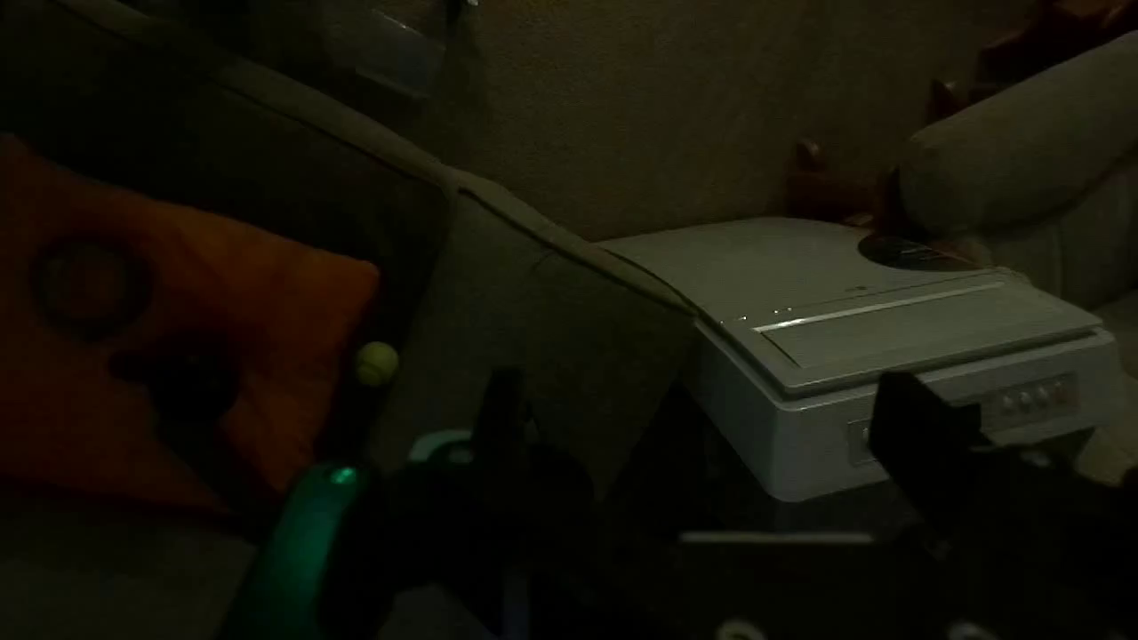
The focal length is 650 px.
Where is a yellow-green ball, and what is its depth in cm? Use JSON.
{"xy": [378, 364], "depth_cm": 84.8}
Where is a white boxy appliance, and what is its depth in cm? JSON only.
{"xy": [773, 401], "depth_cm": 64.4}
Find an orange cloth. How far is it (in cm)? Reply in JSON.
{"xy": [259, 284], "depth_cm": 77.5}
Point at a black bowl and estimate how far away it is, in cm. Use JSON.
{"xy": [90, 289], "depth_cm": 71.7}
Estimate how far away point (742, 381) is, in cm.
69.0
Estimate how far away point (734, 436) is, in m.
0.706
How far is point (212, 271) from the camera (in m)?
0.757
